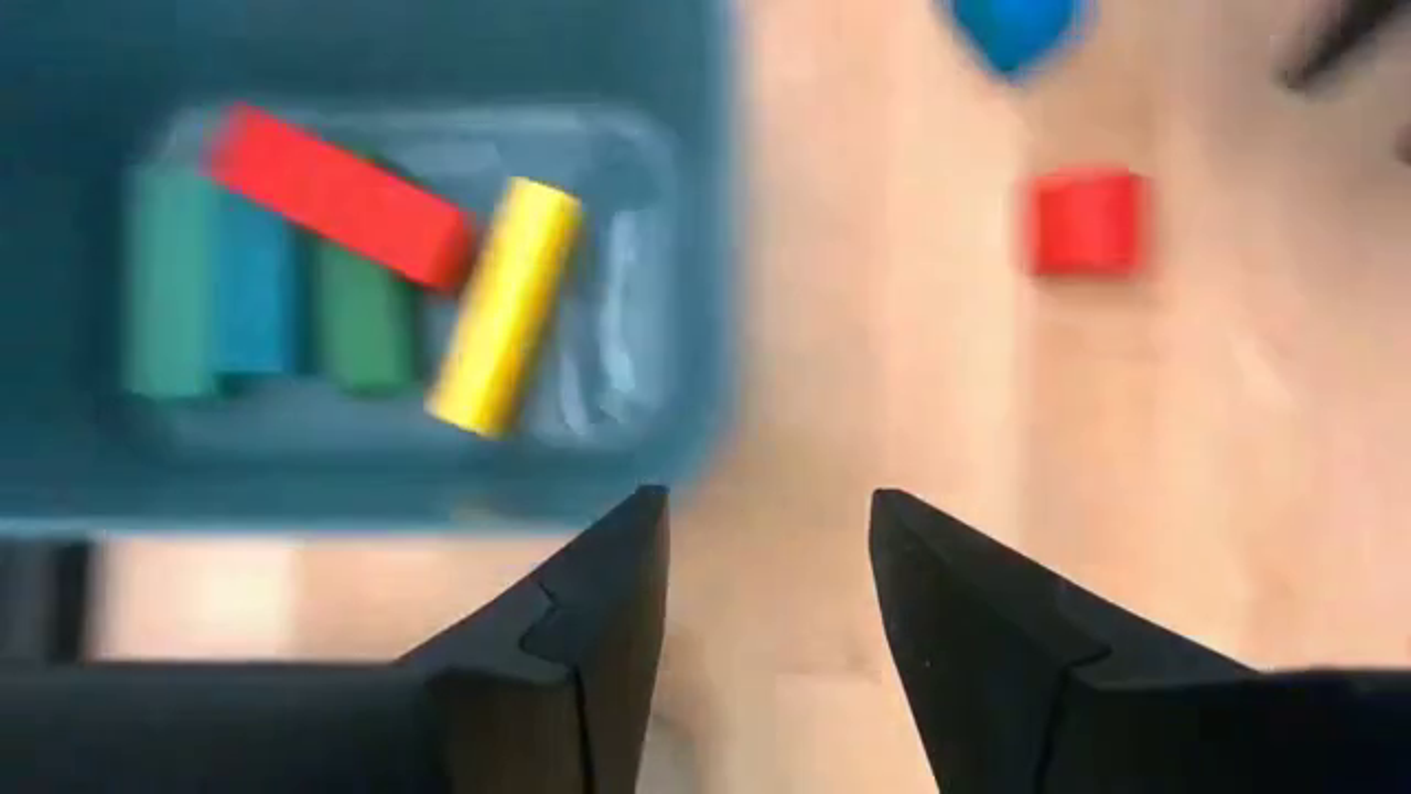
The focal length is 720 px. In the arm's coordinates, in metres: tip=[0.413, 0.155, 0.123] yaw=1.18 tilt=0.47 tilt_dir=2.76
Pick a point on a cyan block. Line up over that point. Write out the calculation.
Cyan block: at (256, 267)
Where the gripper would land: (745, 508)
Error right in the picture: about -0.153 m
Error up in the picture: about 0.074 m
Picture right, in the arm's axes = (cos(yaw), sin(yaw)) = (cos(1.18), sin(1.18)) = (0.381, 0.925)
Picture up, in the arm's axes = (-sin(yaw), cos(yaw)) = (-0.925, 0.381)
Move = error right * picture right + error up * picture up = -0.153 * (0.381, 0.925) + 0.074 * (-0.925, 0.381) = (-0.127, -0.113) m
Goal = tip + move = (0.413, 0.155) + (-0.127, -0.113) = (0.286, 0.042) m
Length of the move = sqrt((-0.127)^2 + (-0.113)^2) = 0.170 m
Lined up before moving (within 0.02 m)? 0.170 >= 0.02, so no
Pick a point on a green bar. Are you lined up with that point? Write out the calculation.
Green bar: at (168, 367)
Where the gripper would land: (745, 508)
Error right in the picture: about -0.181 m
Error up in the picture: about 0.043 m
Picture right, in the arm's axes = (cos(yaw), sin(yaw)) = (cos(1.18), sin(1.18)) = (0.381, 0.925)
Picture up, in the arm's axes = (-sin(yaw), cos(yaw)) = (-0.925, 0.381)
Move = error right * picture right + error up * picture up = -0.181 * (0.381, 0.925) + 0.043 * (-0.925, 0.381) = (-0.109, -0.151) m
Goal = tip + move = (0.413, 0.155) + (-0.109, -0.151) = (0.304, 0.004) m
Length of the move = sqrt((-0.109)^2 + (-0.151)^2) = 0.186 m
Lined up (within 0.02 m)? 0.186 >= 0.02, so no
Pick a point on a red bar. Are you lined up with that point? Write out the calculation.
Red bar: at (292, 173)
Where the gripper would land: (745, 508)
Error right in the picture: about -0.134 m
Error up in the picture: about 0.097 m
Picture right, in the arm's axes = (cos(yaw), sin(yaw)) = (cos(1.18), sin(1.18)) = (0.381, 0.925)
Picture up, in the arm's axes = (-sin(yaw), cos(yaw)) = (-0.925, 0.381)
Move = error right * picture right + error up * picture up = -0.134 * (0.381, 0.925) + 0.097 * (-0.925, 0.381) = (-0.141, -0.087) m
Goal = tip + move = (0.413, 0.155) + (-0.141, -0.087) = (0.272, 0.068) m
Length of the move = sqrt((-0.141)^2 + (-0.087)^2) = 0.166 m
Lined up (within 0.02 m)? 0.166 >= 0.02, so no
